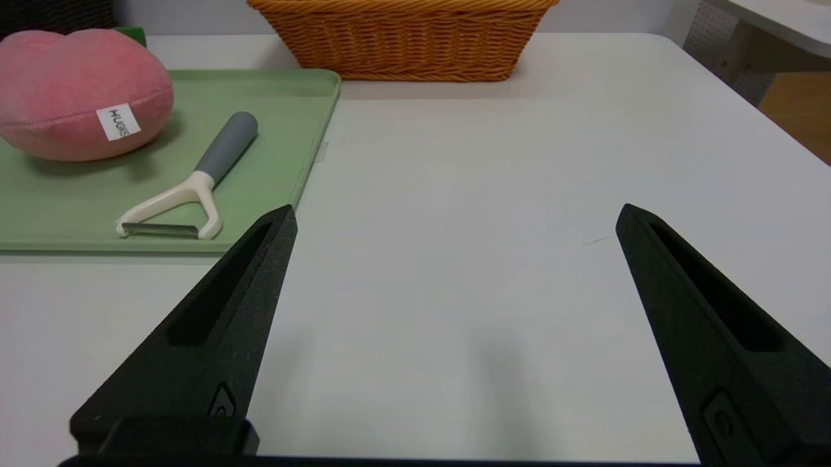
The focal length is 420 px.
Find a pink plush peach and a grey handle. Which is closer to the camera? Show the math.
Pink plush peach: pixel (79, 73), depth ≈ 28.6 cm
Grey handle: pixel (237, 131), depth ≈ 33.4 cm
Comparison: 28.6 < 33.4
Answer: pink plush peach
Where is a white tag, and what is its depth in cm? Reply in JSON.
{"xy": [119, 124], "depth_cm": 29.0}
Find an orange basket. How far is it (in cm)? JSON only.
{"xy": [376, 39], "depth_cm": 40.9}
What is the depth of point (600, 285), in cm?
24.0
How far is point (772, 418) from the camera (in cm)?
6.1
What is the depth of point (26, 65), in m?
0.284
